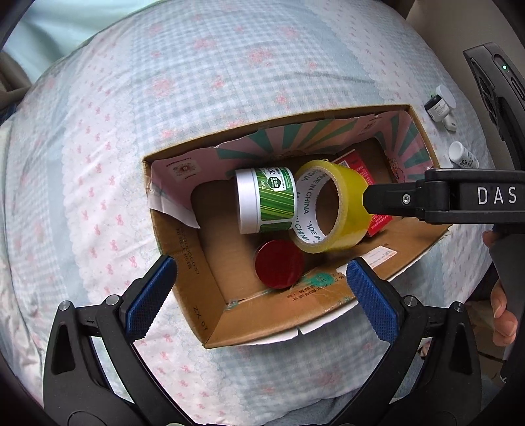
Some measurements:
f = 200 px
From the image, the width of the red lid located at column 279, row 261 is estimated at 0.05 meters.
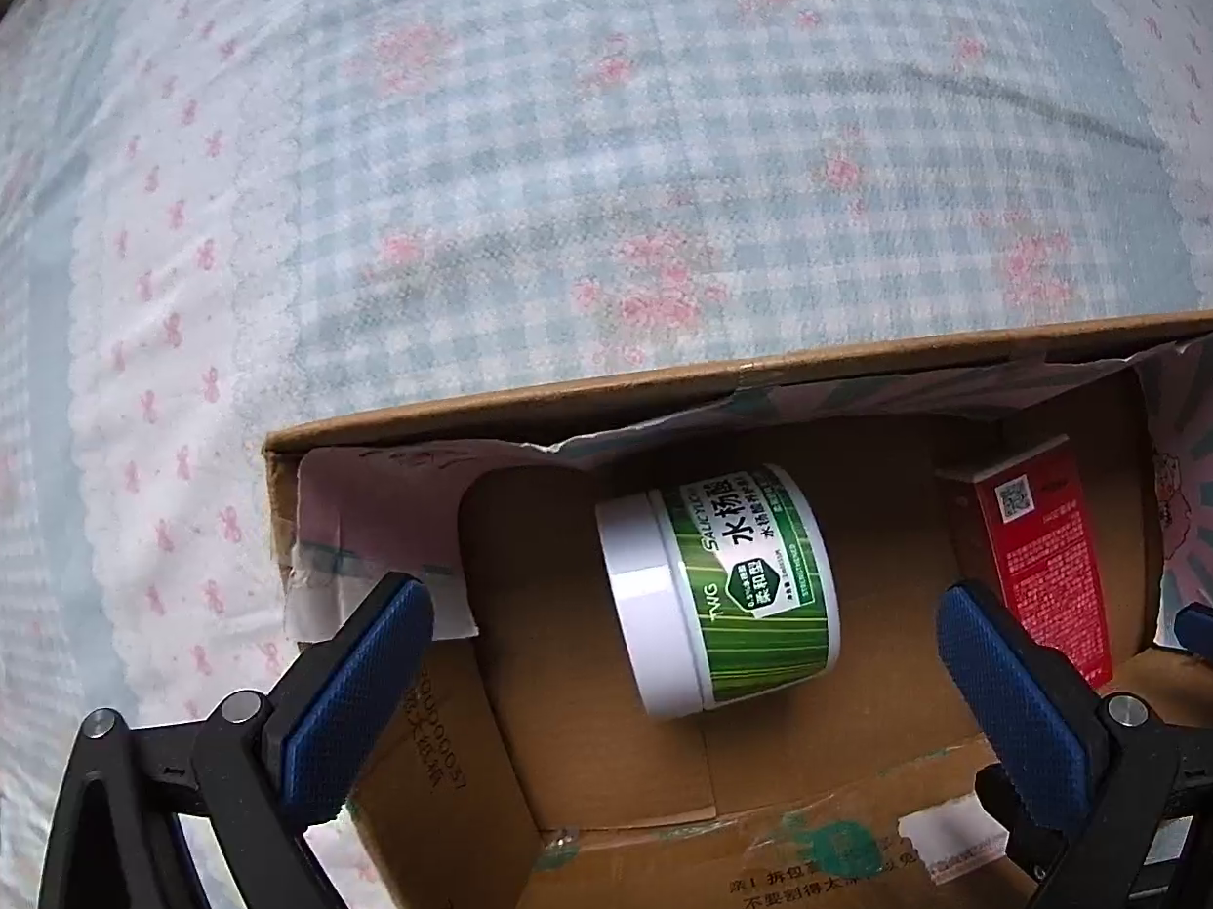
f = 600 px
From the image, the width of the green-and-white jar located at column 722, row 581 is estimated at 0.05 meters.
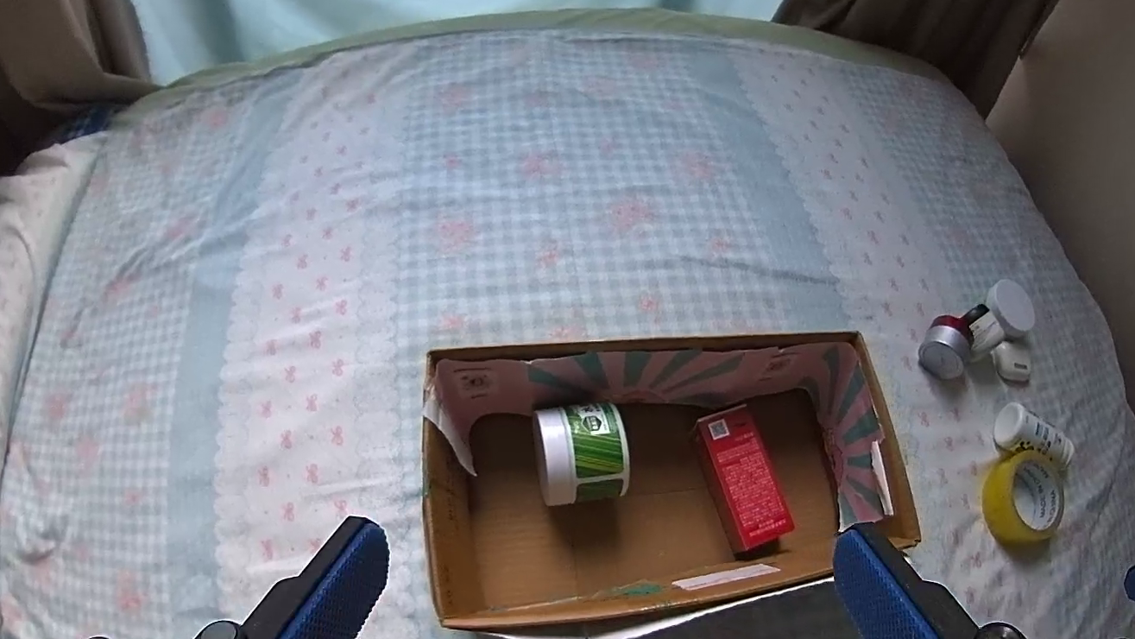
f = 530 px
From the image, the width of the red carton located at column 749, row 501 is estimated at 0.05 meters.
